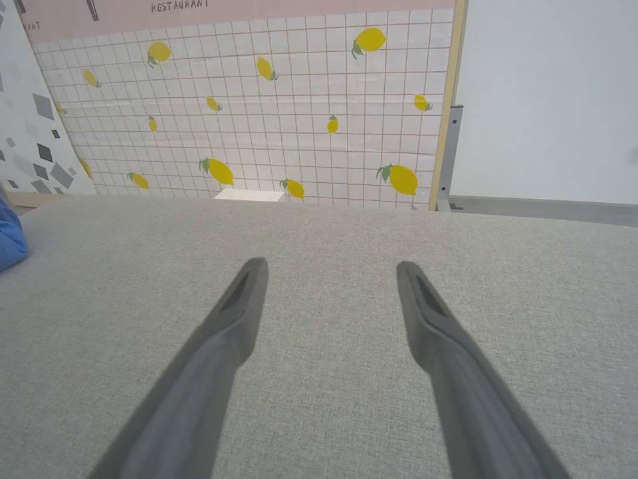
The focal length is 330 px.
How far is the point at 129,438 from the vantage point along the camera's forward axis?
0.182 feet

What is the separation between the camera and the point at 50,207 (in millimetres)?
580

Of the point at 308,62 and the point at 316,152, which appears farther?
the point at 316,152

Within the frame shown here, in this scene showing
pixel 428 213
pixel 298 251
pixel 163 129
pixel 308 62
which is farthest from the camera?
pixel 163 129

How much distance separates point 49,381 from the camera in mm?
267

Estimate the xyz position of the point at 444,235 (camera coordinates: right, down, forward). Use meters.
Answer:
(0.157, -0.005, 0.408)

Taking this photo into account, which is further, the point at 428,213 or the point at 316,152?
the point at 316,152

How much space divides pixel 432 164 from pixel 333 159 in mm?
277

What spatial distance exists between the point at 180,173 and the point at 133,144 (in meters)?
0.18

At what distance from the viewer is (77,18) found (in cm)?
91.4

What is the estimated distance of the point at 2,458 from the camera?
0.737 feet

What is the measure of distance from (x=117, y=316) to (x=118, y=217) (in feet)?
0.79

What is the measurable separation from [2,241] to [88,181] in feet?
3.35

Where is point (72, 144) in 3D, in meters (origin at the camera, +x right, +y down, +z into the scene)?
(-0.886, -0.342, 1.171)

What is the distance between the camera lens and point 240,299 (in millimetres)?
93

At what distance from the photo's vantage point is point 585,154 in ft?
3.14

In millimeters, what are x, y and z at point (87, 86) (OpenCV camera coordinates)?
(-734, -487, 1026)

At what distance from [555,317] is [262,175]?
89.9cm

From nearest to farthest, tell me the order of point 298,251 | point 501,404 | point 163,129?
point 501,404, point 298,251, point 163,129

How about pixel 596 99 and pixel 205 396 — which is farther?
pixel 596 99

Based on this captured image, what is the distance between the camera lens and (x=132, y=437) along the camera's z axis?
2.19 inches

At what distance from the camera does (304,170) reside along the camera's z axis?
1004 millimetres

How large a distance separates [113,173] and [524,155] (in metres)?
1.40
